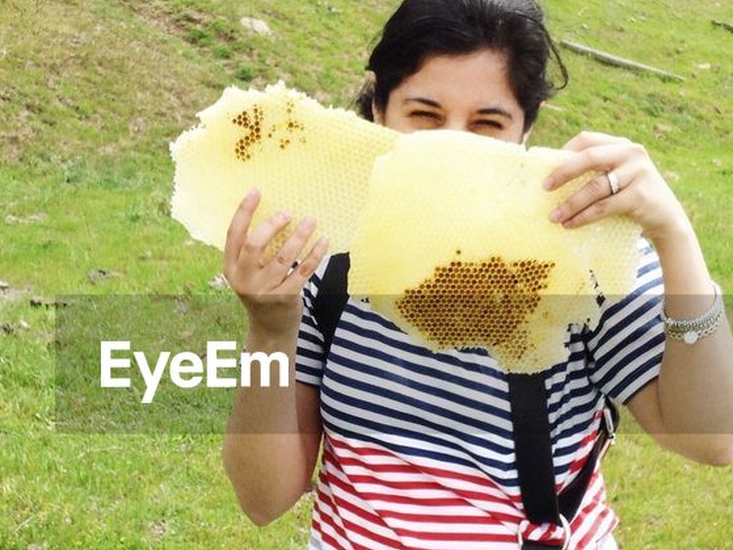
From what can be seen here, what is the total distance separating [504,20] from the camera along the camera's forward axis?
228 cm

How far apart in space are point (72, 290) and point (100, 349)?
4.48 ft

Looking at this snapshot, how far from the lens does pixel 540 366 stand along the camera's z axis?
2.15m

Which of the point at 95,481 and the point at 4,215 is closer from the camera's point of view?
the point at 95,481

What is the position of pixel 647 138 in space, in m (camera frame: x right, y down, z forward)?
(4.54, -2.19, 19.60)

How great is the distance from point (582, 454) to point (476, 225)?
0.60 metres

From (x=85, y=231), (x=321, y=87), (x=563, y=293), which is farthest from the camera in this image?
(x=321, y=87)

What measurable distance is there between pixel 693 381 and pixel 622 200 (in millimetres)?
461

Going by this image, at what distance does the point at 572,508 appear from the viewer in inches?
89.2

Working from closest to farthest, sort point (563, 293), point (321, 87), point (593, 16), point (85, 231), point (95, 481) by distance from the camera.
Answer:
point (563, 293) → point (95, 481) → point (85, 231) → point (321, 87) → point (593, 16)

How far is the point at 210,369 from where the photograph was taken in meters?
8.60

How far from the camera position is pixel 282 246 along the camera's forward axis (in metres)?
2.03

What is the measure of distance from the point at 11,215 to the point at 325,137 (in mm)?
10471

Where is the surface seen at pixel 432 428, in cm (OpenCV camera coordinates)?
(13, 30, 229)

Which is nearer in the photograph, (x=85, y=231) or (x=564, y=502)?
(x=564, y=502)

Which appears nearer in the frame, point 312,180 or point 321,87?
point 312,180

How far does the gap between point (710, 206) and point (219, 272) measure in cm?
707

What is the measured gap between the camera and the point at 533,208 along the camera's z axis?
2.03 meters

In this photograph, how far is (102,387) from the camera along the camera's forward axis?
7.95 m

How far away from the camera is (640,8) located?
83.6ft

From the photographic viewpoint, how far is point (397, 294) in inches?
81.4

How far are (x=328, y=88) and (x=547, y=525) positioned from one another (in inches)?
613

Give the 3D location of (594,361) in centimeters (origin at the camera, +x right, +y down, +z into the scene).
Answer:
(44, 17, 231)
